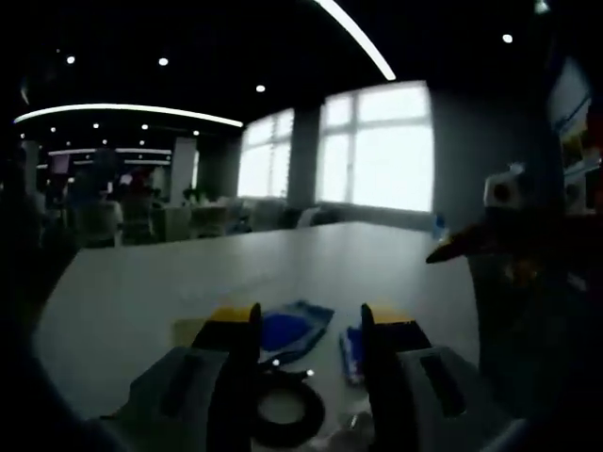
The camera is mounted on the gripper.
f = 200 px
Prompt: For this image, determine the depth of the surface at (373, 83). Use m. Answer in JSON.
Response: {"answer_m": 2.338}

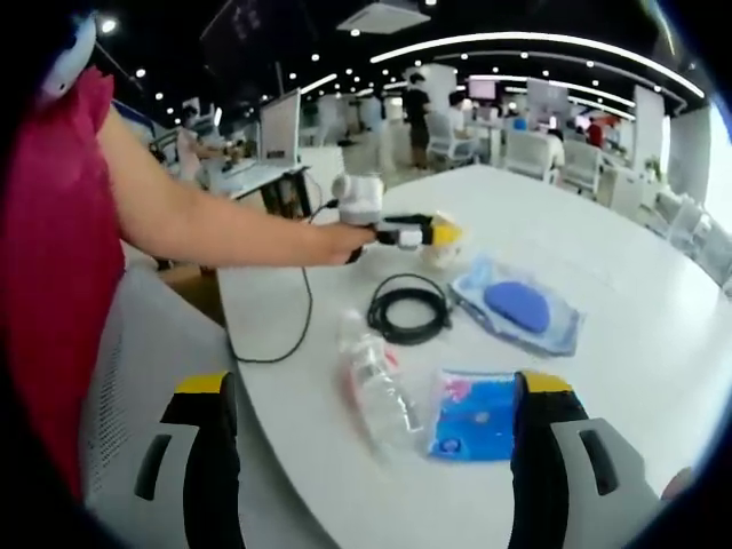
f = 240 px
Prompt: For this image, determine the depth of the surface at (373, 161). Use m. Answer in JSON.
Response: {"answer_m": 4.220}

